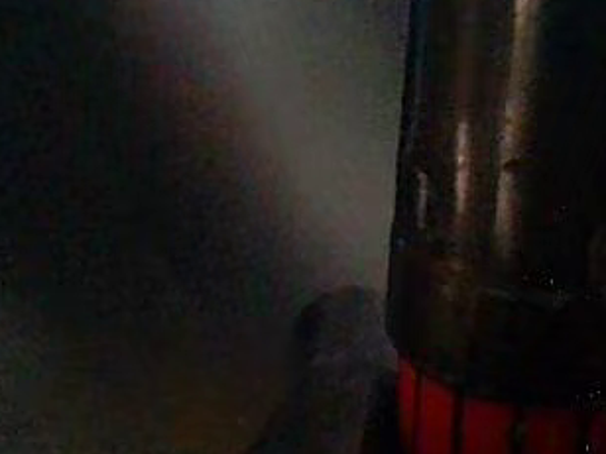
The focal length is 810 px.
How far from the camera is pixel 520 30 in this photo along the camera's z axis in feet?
0.18

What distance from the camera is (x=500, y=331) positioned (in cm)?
5.7

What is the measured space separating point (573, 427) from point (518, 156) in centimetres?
2.1

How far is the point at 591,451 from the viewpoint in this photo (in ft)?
0.20

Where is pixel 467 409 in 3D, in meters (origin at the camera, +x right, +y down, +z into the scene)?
(0.013, 0.014, 0.060)

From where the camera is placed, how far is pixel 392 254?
6.4 cm

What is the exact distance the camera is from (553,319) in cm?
5.6

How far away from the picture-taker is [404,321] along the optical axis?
0.06 m

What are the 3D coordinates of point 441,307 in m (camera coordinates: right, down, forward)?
(0.010, 0.006, 0.059)

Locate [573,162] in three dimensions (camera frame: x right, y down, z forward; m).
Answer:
(0.019, -0.005, 0.054)

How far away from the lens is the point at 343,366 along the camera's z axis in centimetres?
7.2

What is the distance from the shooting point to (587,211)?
5.4cm

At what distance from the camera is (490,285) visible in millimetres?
57

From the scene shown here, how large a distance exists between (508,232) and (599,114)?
1.0 centimetres
